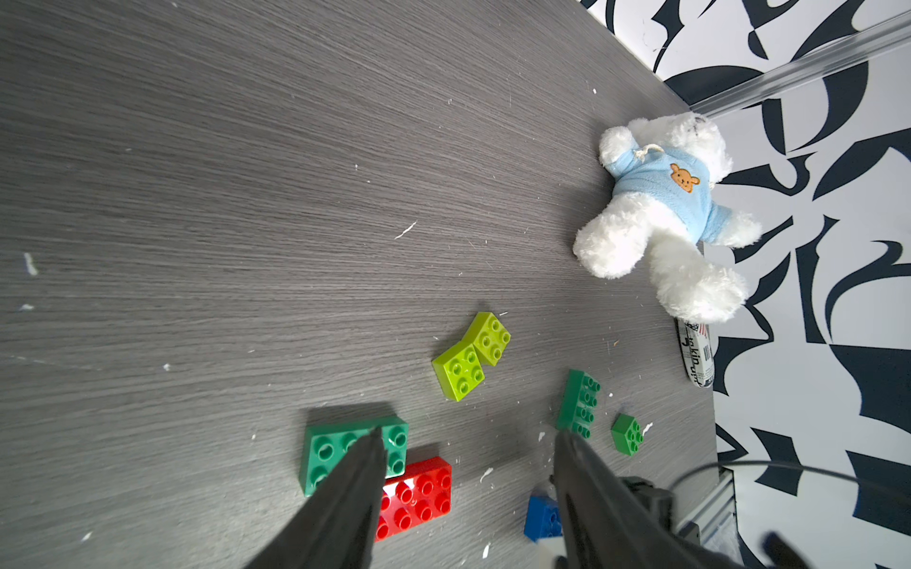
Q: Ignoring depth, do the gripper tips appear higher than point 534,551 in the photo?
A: Yes.
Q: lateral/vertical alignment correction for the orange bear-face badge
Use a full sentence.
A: The offset is 26.7 centimetres to the right and 1.2 centimetres up.
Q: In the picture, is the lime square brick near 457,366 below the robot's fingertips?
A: No.
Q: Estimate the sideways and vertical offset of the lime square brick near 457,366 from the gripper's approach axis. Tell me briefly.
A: It's 0.5 centimetres to the left and 8.6 centimetres down.
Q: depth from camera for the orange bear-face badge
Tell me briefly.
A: Roughly 39.1 centimetres.
